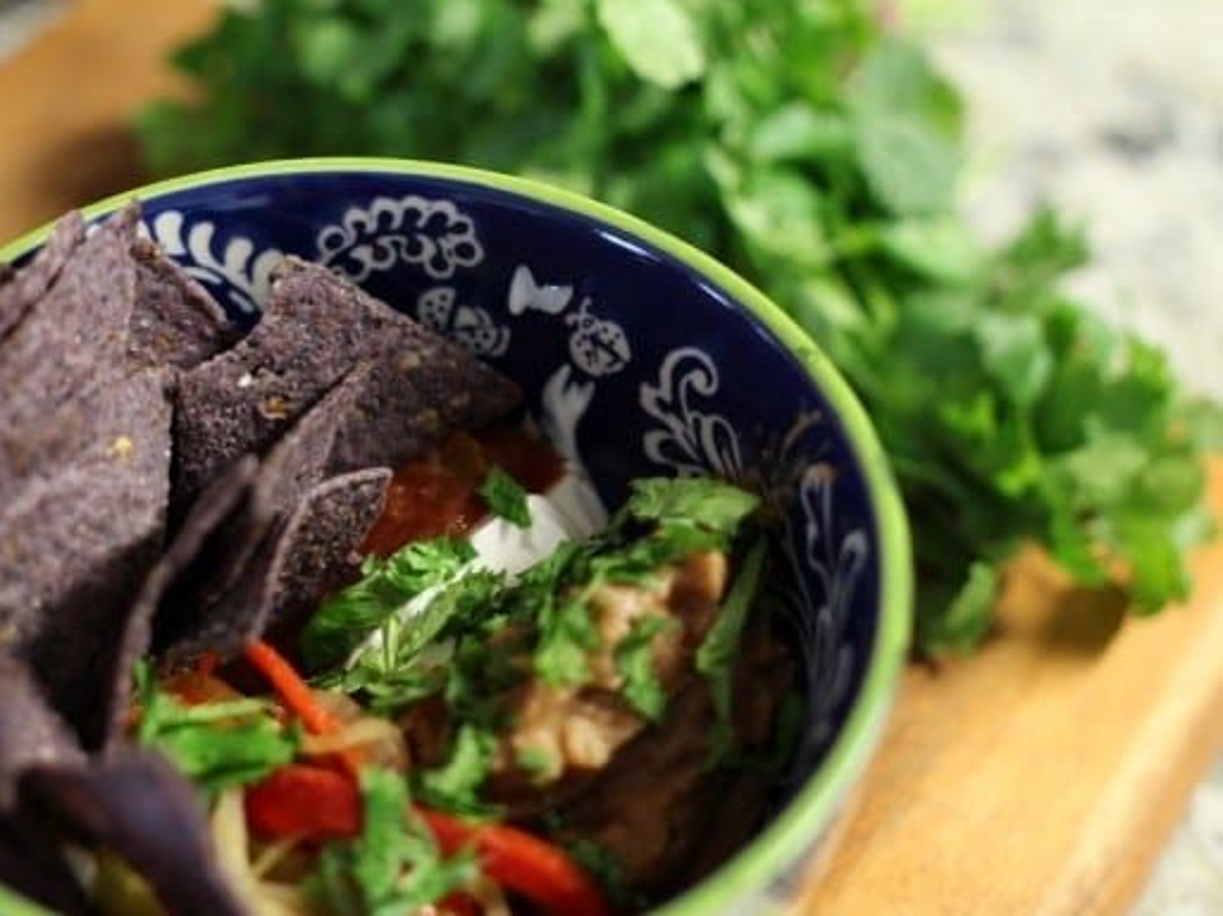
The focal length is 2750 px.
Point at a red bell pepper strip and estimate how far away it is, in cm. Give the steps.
Location: (296, 695)
Opposite edges: (251, 642), (358, 766)
Size in pixels = sqrt((358 - 251)^2 + (766 - 642)^2) = 164 px
Physical size: about 2.2 cm
Depth = focal length * physical size / size in pixels = 2750 * 2.2 / 164 = 36.9 cm
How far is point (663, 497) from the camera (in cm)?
37.8
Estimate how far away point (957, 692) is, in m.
0.47
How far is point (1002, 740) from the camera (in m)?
0.47
